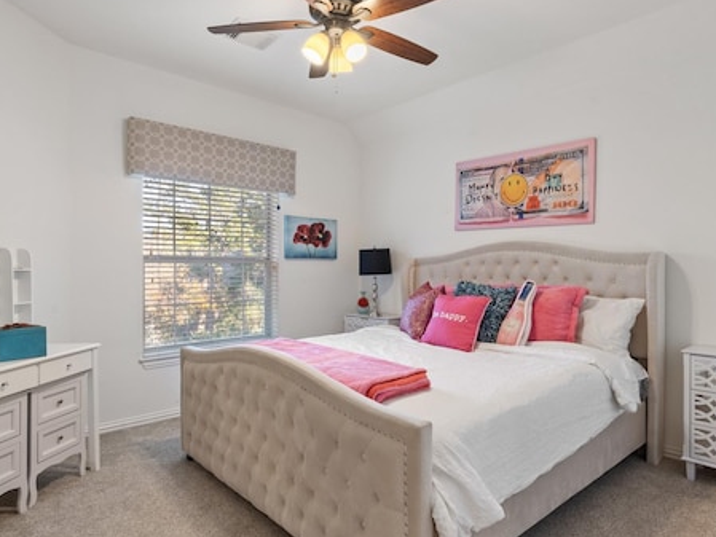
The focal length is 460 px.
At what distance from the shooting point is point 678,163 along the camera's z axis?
9.06ft

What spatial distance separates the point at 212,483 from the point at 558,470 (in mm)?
1842

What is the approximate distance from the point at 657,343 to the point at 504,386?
141 cm

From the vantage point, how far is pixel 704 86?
264 centimetres

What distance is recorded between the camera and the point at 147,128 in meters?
3.57

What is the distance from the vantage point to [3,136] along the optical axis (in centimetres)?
282

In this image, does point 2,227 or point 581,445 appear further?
point 2,227

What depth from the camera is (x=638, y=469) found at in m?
2.64

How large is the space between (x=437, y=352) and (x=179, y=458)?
69.7 inches

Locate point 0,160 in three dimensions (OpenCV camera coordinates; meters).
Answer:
(-2.08, -0.64, 2.81)

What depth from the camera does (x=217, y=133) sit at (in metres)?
3.98

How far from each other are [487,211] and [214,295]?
2.48m

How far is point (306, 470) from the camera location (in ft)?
6.02

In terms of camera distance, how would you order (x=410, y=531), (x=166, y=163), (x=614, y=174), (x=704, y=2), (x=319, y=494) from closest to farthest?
(x=410, y=531) < (x=319, y=494) < (x=704, y=2) < (x=614, y=174) < (x=166, y=163)

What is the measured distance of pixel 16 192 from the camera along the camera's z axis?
9.54 ft

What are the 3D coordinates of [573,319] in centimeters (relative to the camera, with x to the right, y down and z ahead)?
(140, 33, 287)

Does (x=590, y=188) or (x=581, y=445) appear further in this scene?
(x=590, y=188)

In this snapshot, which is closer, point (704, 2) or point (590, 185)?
point (704, 2)

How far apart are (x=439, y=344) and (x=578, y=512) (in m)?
1.21

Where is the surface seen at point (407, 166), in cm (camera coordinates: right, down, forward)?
(51, -102, 453)

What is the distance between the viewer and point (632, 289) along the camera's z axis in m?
2.86

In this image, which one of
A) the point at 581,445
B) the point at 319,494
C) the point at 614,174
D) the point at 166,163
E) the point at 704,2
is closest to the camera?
the point at 319,494

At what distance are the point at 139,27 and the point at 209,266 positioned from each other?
185 cm
